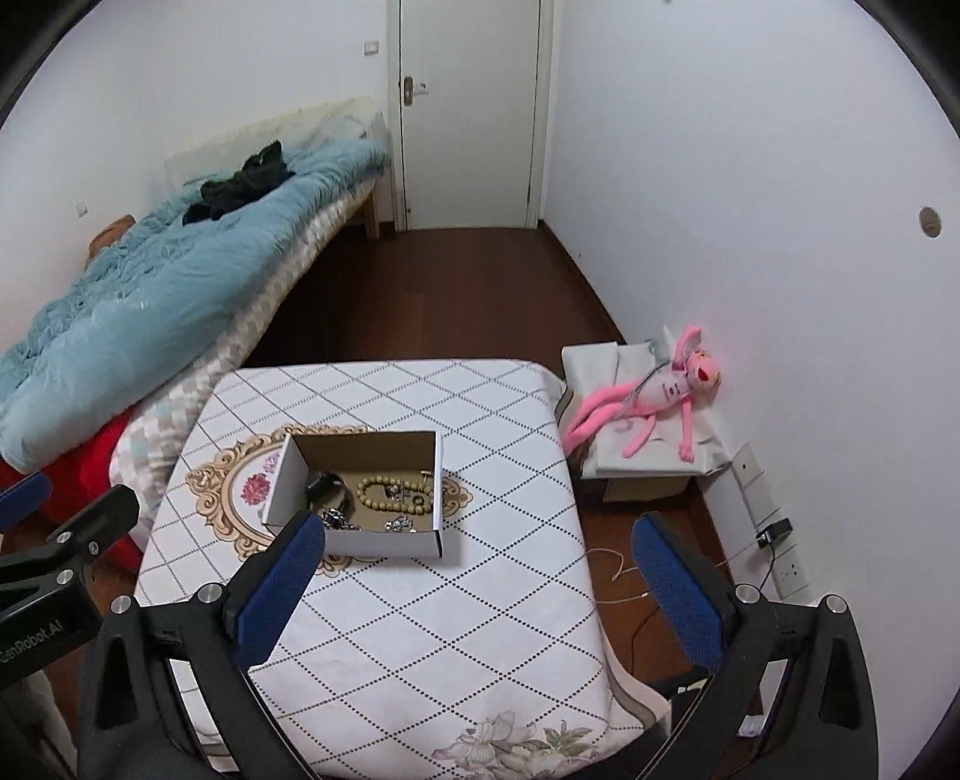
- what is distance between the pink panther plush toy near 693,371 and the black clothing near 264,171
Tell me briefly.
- Straight line: 175.2 cm.
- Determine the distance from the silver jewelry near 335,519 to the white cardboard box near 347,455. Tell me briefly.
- Straight line: 7.8 cm.
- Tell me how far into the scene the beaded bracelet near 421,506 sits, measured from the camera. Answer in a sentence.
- I'd say 40.1 cm.
